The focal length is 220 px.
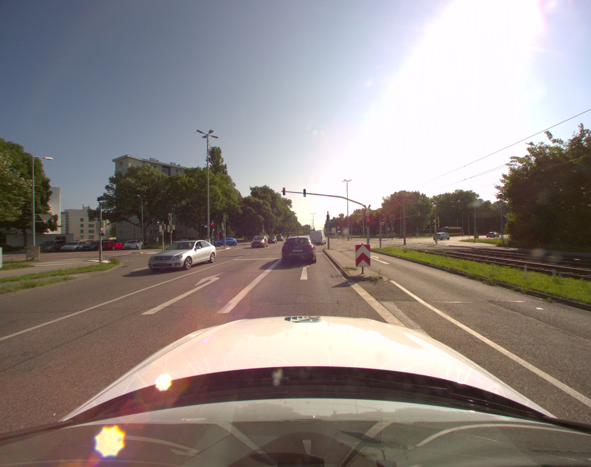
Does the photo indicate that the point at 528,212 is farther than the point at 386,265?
Yes

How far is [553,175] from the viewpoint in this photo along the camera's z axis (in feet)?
65.0

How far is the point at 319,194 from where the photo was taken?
2472 cm

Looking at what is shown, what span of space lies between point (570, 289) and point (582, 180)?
19.8 meters

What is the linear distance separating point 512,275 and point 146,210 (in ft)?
189

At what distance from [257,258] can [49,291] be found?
31.2ft

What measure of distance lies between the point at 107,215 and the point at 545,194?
67773 mm

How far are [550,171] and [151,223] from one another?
7748 centimetres

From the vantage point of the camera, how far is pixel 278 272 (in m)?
9.07

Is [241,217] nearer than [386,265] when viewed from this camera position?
No

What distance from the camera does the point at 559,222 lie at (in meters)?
20.5

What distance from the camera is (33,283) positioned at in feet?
25.7

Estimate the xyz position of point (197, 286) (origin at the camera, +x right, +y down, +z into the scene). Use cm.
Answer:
(-320, 168, 695)

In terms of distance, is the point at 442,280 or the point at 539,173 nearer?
the point at 442,280

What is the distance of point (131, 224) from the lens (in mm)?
58782

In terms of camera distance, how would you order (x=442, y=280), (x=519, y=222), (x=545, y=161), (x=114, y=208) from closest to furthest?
1. (x=442, y=280)
2. (x=545, y=161)
3. (x=519, y=222)
4. (x=114, y=208)

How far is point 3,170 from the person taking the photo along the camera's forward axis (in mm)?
18149

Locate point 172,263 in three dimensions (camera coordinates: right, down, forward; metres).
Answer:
(-6.20, 1.52, 10.81)

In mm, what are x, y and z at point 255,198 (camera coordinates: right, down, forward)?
(-11609, -8792, 58157)

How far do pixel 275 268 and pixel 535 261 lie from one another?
47.7 feet

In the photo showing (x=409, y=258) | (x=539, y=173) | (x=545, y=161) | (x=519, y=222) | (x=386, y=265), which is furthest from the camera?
(x=519, y=222)

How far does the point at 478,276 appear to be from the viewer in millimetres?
7539

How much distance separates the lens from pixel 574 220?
19311 millimetres
